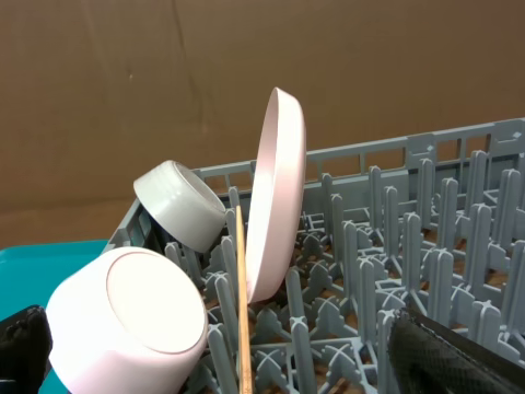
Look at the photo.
forward gap from fingertips along the tool axis to the grey dish rack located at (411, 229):
18.4 cm
the wooden chopstick left or right of hand:
right
required lateral move for the grey dish rack:
right
the wooden chopstick up/down offset (gripper frame):
down by 12.6 cm
end effector to the wooden chopstick axial:
12.3 cm
